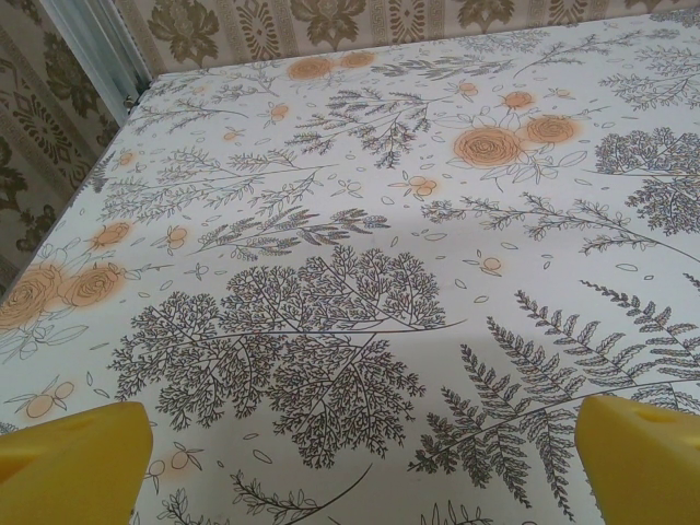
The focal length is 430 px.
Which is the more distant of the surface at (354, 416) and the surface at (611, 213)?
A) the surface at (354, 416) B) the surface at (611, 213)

B

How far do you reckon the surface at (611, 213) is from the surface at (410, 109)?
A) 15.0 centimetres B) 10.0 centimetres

A

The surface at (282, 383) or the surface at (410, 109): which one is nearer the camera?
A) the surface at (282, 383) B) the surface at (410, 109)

A

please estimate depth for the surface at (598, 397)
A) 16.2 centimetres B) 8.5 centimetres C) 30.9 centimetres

B

